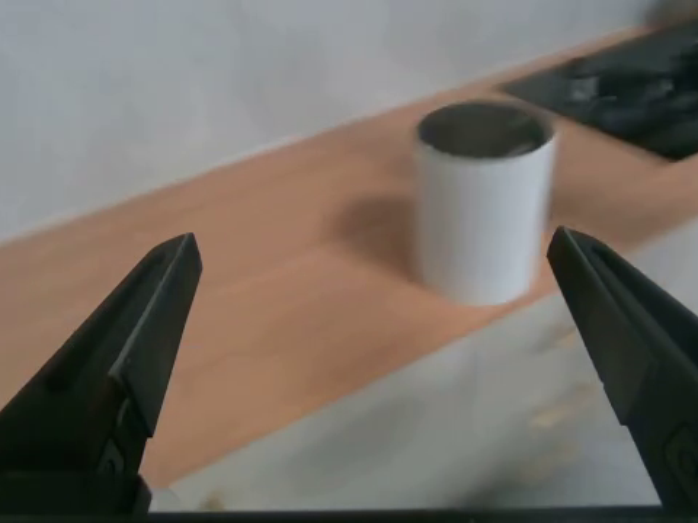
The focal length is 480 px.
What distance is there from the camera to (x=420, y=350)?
0.532 metres

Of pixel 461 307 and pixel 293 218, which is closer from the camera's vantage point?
pixel 461 307

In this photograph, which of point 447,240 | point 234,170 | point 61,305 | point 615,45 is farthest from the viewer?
point 615,45

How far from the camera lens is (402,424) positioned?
633 mm

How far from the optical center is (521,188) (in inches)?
17.50

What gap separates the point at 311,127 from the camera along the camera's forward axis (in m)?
0.980

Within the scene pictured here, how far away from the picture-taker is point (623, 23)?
1.228 meters

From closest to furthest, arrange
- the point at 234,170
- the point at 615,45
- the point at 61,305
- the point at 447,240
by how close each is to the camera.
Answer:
the point at 447,240, the point at 61,305, the point at 234,170, the point at 615,45

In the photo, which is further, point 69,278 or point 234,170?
point 234,170

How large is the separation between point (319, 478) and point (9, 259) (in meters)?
0.610

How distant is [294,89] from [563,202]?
0.538m

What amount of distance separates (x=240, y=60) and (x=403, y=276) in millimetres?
513

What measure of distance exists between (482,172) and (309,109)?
1.986 ft

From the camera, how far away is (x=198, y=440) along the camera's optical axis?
1.559 ft

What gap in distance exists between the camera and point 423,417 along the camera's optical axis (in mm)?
655

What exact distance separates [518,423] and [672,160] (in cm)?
51.1

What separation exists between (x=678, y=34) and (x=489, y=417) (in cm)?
108.3

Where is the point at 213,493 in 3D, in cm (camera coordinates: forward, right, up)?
(50.5, -14.9, -25.4)

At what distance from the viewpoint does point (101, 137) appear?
809 millimetres

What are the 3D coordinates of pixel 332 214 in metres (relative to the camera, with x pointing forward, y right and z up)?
(0.748, -0.026, 0.074)

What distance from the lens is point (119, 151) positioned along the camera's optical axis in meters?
0.838

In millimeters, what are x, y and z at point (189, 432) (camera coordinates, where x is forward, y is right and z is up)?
(483, -166, -179)

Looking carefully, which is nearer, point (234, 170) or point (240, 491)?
point (240, 491)
